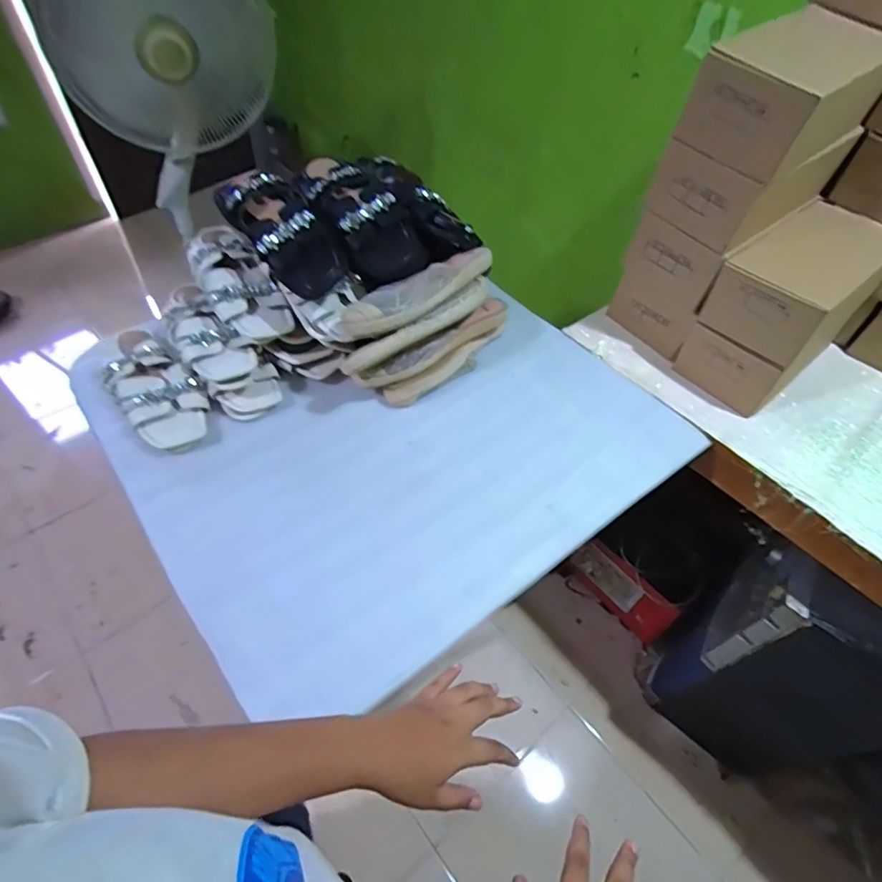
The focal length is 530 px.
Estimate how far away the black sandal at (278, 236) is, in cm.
69.2
